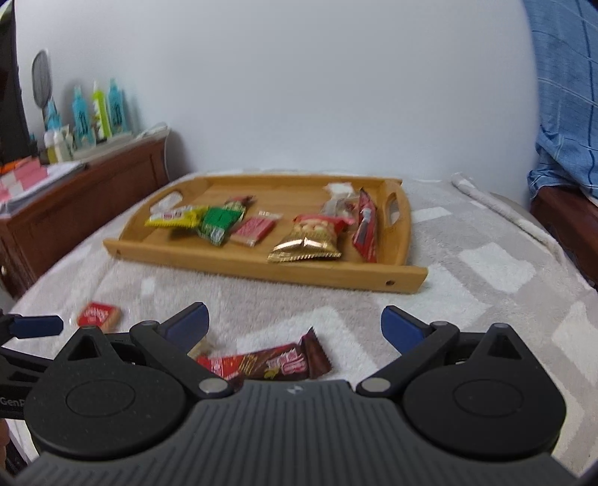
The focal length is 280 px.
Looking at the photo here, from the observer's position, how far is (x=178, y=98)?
66.1 centimetres

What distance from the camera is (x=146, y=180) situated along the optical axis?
63.0 cm

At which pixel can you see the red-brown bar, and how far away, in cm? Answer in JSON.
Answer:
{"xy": [269, 364], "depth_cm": 17.4}

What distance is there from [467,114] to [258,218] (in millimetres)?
515

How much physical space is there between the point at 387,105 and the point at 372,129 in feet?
0.219

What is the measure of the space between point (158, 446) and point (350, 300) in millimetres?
215

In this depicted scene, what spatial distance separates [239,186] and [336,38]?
39.3cm

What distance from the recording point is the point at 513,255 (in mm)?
272

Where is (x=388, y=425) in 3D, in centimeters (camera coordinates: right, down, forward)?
(1.8, 3.6, 4.3)

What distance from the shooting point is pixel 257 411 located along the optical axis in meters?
0.048

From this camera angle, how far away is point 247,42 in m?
0.540

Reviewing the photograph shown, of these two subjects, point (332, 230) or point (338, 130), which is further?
point (338, 130)

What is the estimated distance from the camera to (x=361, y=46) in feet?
1.597

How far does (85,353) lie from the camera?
6.6cm

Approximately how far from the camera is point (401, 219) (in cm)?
28.5

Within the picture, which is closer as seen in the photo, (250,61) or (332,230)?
(332,230)

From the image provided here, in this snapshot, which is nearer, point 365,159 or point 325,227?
point 325,227

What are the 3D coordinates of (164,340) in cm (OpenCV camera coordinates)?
(-4.1, 3.2, 7.7)
